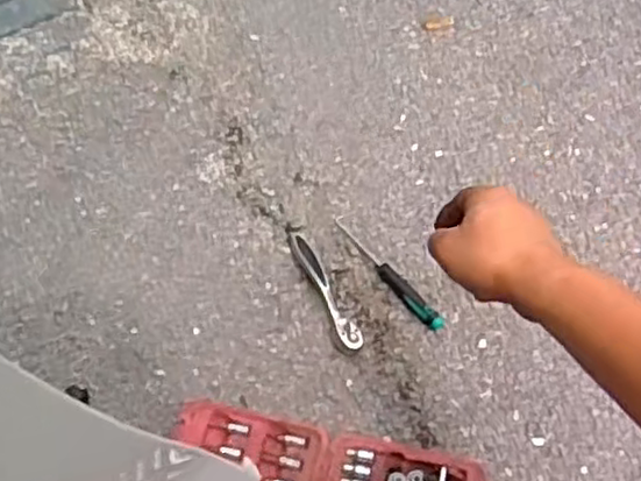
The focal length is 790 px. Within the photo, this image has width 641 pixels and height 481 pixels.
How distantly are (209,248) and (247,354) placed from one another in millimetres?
131

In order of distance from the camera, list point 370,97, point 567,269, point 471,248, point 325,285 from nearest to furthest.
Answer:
1. point 567,269
2. point 471,248
3. point 325,285
4. point 370,97

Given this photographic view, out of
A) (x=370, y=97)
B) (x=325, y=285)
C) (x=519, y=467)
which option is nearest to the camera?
(x=519, y=467)

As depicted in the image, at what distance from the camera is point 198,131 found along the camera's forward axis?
0.96 m

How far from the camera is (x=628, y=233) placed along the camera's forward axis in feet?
2.81

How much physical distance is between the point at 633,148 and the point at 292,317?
1.431 feet

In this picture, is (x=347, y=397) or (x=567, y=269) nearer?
(x=567, y=269)

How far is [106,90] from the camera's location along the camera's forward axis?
3.255ft

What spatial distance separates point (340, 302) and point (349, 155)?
0.18m

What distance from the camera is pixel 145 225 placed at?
921 mm

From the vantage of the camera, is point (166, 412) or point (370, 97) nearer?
point (166, 412)

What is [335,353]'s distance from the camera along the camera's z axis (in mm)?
838

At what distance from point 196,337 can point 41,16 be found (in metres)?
0.49

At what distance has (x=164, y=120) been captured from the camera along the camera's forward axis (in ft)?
3.18

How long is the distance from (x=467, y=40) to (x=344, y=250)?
0.32 m

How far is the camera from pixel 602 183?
879 mm

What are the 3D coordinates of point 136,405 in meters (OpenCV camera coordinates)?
(-0.188, 0.169, 0.840)

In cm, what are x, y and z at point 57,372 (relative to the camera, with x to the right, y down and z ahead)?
(-27.6, 13.8, 86.4)

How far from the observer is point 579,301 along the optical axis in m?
0.43

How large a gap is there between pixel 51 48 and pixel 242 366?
1.612 feet

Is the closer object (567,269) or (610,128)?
(567,269)

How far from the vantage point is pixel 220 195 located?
0.92 m

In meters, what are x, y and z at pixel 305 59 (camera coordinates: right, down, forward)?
(-0.019, -0.226, 0.985)
